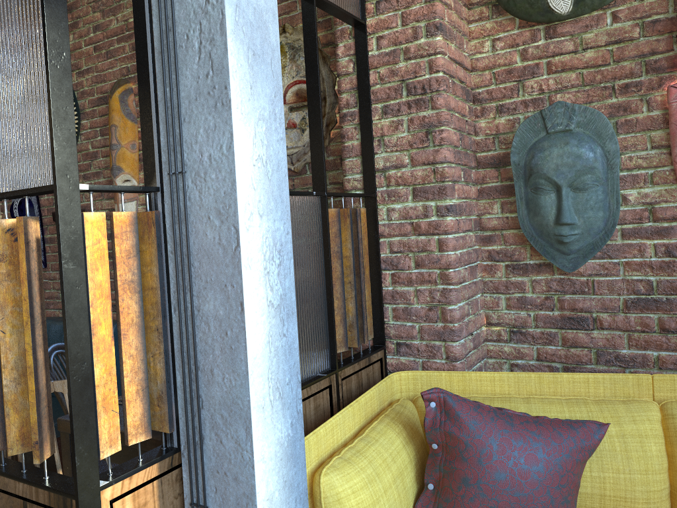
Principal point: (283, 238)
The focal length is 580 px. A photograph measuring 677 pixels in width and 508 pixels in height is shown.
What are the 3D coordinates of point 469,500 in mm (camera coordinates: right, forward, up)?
(518, 1617, -725)

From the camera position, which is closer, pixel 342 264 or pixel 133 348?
pixel 133 348

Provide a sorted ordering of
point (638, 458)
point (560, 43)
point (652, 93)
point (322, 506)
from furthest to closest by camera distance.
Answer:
point (560, 43) → point (652, 93) → point (638, 458) → point (322, 506)

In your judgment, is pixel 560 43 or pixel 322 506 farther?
pixel 560 43

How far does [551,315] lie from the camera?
2273 mm

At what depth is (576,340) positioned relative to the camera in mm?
2227

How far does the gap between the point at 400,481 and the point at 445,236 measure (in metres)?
0.88

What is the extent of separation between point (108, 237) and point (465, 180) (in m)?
2.33

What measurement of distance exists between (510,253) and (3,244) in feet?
6.15

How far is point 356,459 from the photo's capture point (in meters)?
1.58

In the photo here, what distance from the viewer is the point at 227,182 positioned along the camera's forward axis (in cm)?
120

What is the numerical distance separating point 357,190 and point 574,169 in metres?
0.79

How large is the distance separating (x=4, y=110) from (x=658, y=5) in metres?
2.13

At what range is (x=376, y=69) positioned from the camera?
2258 mm

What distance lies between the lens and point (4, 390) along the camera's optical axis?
122 centimetres

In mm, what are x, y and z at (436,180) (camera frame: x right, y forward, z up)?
(563, 2149, 216)

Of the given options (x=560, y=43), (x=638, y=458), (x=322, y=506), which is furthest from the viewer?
(x=560, y=43)

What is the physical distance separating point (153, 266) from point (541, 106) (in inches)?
67.0

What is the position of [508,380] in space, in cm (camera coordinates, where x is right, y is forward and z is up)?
(79, 203, -49)

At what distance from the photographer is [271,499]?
1243mm

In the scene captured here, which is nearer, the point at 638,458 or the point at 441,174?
the point at 638,458

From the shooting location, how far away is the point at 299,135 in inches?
111

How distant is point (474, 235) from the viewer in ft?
7.67
